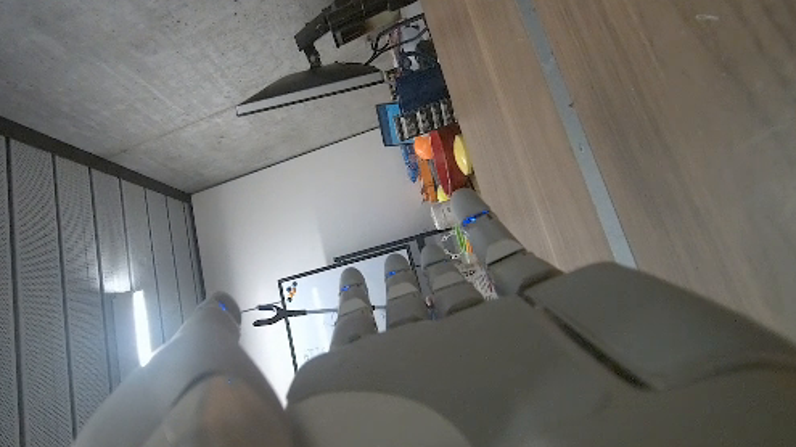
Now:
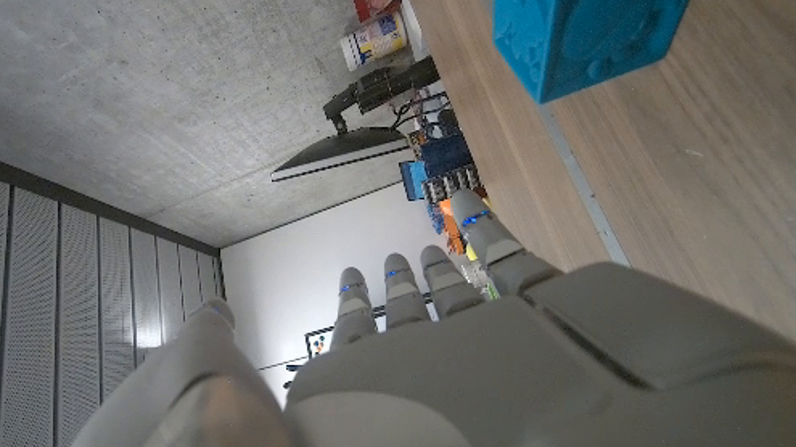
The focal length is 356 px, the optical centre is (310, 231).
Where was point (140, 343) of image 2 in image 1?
[108, 291]
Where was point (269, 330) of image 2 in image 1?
[242, 279]
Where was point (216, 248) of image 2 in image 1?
[187, 193]
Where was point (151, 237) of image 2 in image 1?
[116, 179]
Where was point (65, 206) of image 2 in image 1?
[13, 142]
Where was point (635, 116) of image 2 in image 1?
out of view
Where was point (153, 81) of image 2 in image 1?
out of view
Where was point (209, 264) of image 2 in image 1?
[180, 210]
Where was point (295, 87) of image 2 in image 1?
[265, 14]
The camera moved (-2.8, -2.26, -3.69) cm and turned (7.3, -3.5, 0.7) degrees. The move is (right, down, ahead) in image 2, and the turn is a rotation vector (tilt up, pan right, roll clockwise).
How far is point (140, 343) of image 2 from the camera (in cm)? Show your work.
Match in image 1: (108, 291)
Lens distortion: small, but non-square pixels can throw off triangulation
Estimated depth: about 179.4 cm
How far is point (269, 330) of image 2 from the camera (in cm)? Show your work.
Match in image 1: (242, 279)
Lens distortion: small, but non-square pixels can throw off triangulation
Estimated depth: about 243.3 cm
